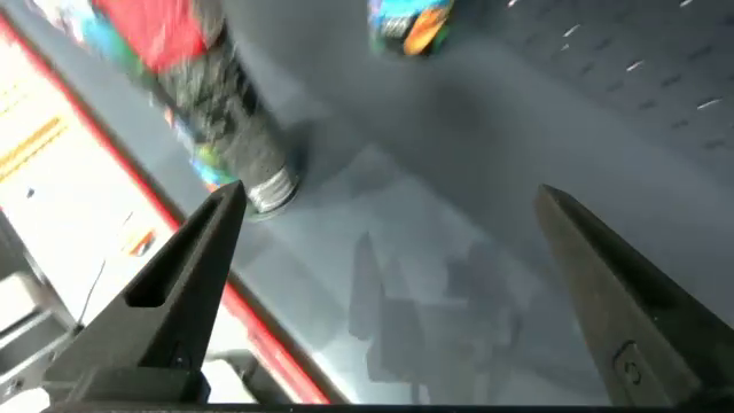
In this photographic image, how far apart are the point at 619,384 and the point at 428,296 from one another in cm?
17.5

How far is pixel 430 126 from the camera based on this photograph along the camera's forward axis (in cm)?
31.6

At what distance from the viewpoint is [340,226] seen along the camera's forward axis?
27.8 cm

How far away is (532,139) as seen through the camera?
1.008 feet

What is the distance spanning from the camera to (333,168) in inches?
11.83

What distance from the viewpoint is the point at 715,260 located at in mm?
260

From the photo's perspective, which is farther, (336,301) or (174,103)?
(336,301)

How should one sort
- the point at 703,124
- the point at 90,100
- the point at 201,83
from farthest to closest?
the point at 90,100
the point at 703,124
the point at 201,83

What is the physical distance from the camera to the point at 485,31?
35.8 cm

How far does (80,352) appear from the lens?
0.215ft

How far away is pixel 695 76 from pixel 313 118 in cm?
28.2

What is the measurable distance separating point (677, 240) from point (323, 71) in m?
0.31

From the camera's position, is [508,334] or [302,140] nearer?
[508,334]

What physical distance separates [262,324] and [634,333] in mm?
220

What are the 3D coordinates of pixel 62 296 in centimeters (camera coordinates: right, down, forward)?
(-36.7, 10.9, 45.1)

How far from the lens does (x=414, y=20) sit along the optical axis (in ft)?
1.04

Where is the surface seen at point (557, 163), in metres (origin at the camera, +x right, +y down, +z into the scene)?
(0.153, -0.034, 0.297)

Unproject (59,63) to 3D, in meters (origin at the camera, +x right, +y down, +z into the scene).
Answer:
(-0.290, -0.136, 0.352)

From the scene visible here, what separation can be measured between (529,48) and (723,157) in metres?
0.17

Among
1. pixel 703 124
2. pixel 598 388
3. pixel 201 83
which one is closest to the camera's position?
pixel 201 83

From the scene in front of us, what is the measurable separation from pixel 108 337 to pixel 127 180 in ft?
0.89

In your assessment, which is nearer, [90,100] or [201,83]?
[201,83]

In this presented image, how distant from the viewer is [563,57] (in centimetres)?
32.6
